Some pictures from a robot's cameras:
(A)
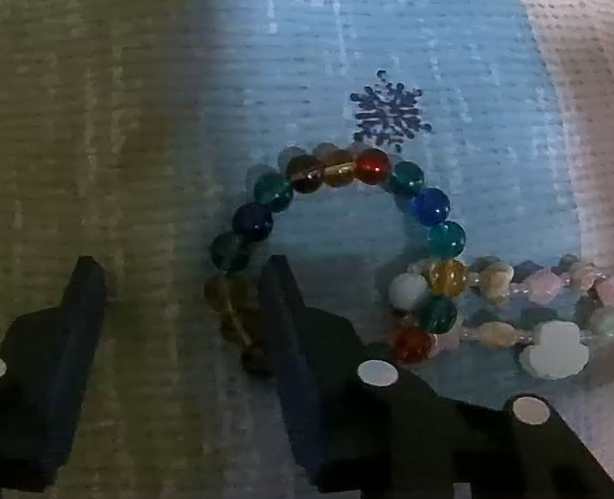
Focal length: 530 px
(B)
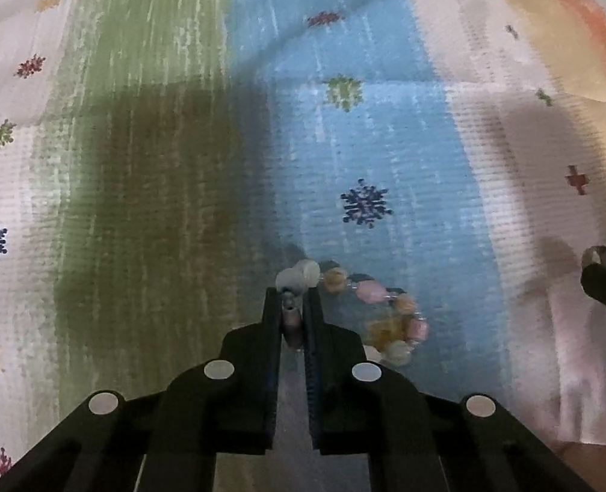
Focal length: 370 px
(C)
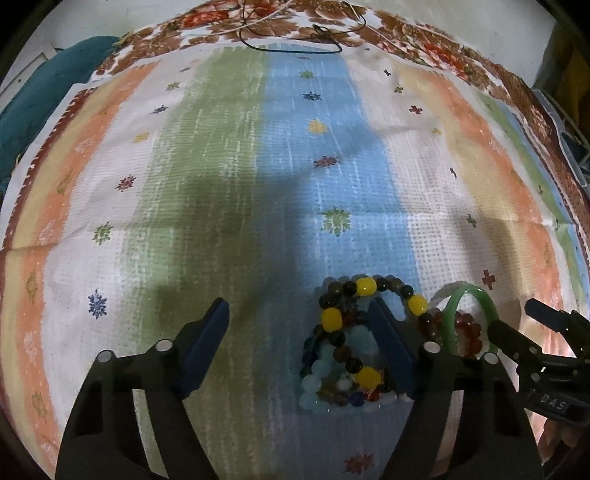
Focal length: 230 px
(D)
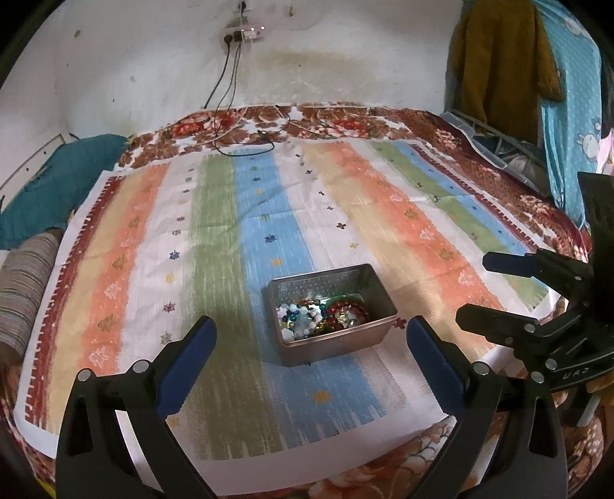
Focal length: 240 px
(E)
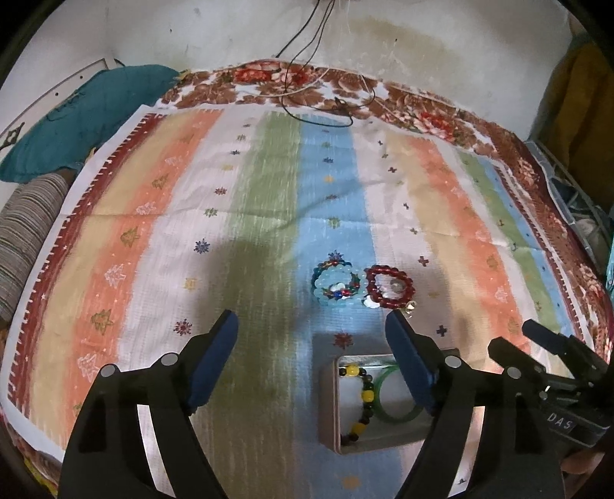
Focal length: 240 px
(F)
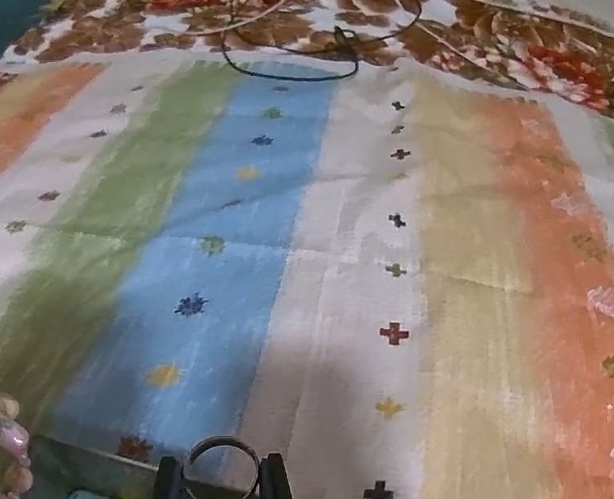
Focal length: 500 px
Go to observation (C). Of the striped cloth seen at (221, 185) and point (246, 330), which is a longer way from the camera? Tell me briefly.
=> Farther: the striped cloth seen at (221, 185)
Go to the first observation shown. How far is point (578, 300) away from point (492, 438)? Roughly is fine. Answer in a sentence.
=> They're about 8 cm apart.
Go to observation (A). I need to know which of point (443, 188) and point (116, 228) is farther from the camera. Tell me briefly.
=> Point (443, 188), I'd say.
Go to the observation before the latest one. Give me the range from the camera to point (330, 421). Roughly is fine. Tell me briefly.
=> Approximately 16 cm.
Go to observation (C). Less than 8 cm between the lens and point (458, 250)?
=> No
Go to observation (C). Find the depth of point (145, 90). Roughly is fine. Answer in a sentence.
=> I'd say 23 cm.
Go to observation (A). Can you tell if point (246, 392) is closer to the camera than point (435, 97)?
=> Yes
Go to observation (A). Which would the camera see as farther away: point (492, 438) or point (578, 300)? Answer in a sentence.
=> I'd go with point (578, 300).
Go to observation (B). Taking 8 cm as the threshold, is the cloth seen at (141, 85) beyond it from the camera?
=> Yes
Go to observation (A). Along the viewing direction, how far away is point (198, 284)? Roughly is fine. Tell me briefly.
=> Close to 12 cm.
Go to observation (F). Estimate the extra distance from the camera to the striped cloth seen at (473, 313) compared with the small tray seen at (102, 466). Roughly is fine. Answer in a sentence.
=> That's about 14 cm.
